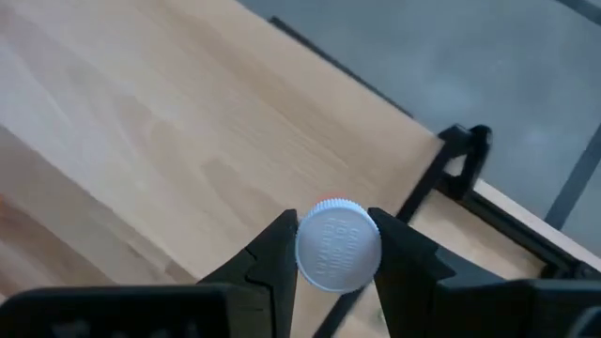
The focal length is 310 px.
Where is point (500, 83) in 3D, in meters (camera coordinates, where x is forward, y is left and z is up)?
(1.242, -0.794, 0.353)

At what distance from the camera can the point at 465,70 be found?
1247mm

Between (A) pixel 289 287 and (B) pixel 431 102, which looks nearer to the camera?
(A) pixel 289 287

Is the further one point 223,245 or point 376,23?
point 376,23

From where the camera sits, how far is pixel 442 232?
1.229 feet

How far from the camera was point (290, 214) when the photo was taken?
0.101 metres

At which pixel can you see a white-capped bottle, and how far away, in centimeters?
[338,245], 8.8 centimeters

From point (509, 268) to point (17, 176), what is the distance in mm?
626

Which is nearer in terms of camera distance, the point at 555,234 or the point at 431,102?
the point at 555,234

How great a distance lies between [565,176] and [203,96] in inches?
57.21

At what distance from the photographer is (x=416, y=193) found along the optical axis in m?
0.200

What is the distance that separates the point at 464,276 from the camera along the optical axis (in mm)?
60

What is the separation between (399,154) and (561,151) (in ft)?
4.425

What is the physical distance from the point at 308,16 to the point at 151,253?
3.883 ft

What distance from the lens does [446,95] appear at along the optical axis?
1.229m

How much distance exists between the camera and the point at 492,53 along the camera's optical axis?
1.262 m

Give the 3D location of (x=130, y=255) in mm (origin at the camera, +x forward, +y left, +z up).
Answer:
(370, 217, -107)

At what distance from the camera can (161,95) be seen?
0.799ft
